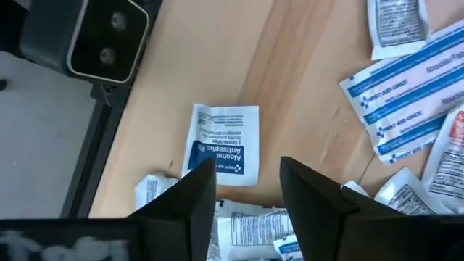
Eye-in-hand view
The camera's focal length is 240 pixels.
The arm's lateral step to align the jaws with the blue-striped packet at column 403, row 93 is 8.5 centimeters right.
The axial distance from the jaws to the blue-striped packet at column 403, row 93 is 3.3 centimeters.
For the tool tip to get to the white packet at column 222, row 140, move it 1.6 centimeters left, 0.1 centimeters up and 3.3 centimeters forward.
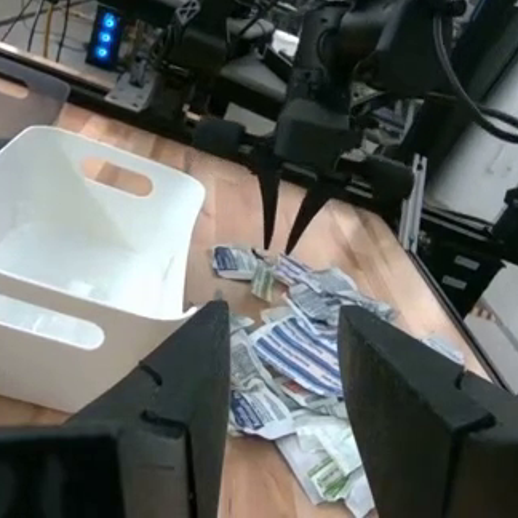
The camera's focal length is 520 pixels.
The axial distance from the jaws to the white packet at column 261, row 416 is 17.1 centimeters.
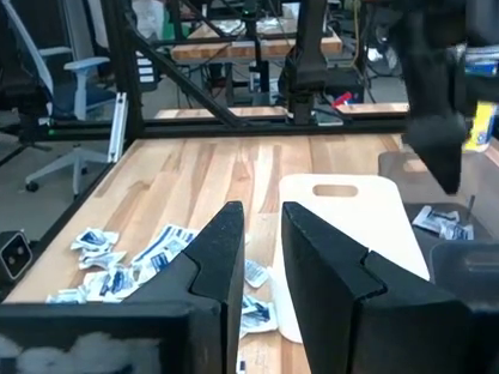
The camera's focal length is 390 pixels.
The axial distance from the jaws to the small white packet at column 255, row 272 is 27.7 centimeters.
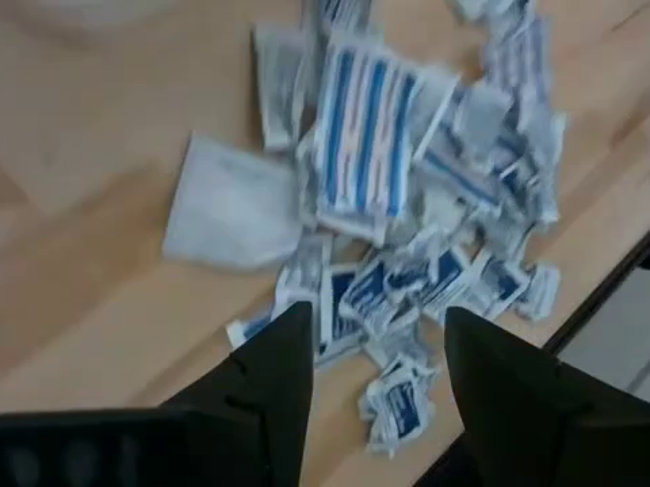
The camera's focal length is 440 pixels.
The axial distance from the jaws to the plain white packet at column 234, row 225 is 11.0 centimeters.
